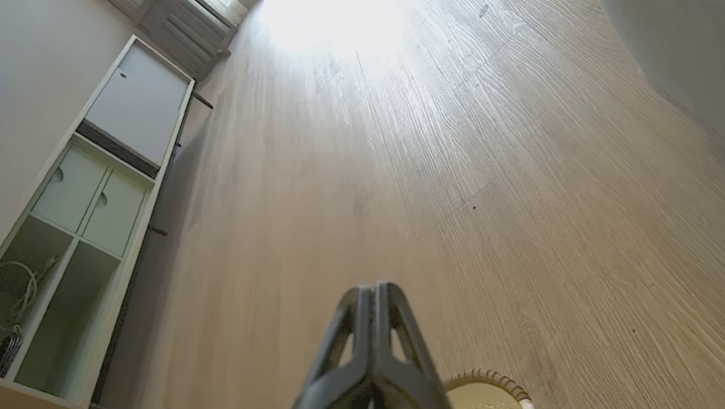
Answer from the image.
* **farther object (pixel 240,257 | pixel 161,66):** Pixel 161,66
* **closest to lens, pixel 279,301 or pixel 182,150:** Pixel 279,301
* **sensor-to-pixel 631,129 distance:** 64cm
* **nearest to cam (pixel 31,75|pixel 138,19):** Pixel 31,75
* **pixel 31,75 / pixel 138,19 distance:** 110cm
